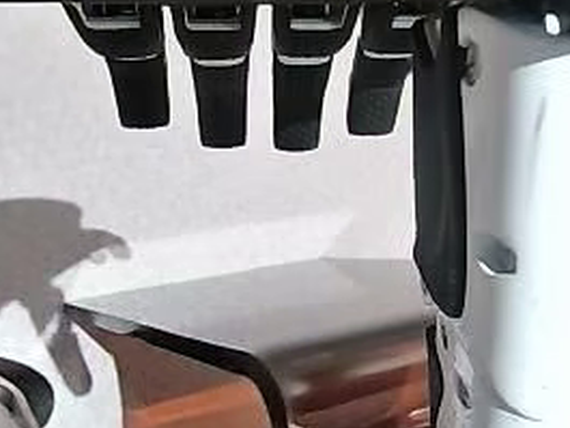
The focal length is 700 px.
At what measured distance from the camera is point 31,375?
21.29 inches

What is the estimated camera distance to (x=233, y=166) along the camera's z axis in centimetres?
68.0

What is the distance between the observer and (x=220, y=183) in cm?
67.1

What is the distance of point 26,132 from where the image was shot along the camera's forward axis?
1.930ft

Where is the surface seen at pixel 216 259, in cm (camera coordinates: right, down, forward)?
(-6.6, 4.3, 66.0)

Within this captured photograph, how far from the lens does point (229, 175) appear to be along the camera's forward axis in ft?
2.22

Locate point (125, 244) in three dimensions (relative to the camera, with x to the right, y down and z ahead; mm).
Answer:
(-142, 27, 616)

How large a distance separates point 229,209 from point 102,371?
0.19 metres

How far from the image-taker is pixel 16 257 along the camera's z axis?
0.57 meters

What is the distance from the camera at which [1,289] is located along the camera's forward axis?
55.6cm

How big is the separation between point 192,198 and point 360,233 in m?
0.19

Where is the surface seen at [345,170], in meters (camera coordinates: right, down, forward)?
(0.064, -0.046, 0.743)

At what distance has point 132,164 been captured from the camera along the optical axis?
2.069 ft

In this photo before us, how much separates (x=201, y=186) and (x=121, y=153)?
8.2cm

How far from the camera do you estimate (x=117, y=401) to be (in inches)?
23.03
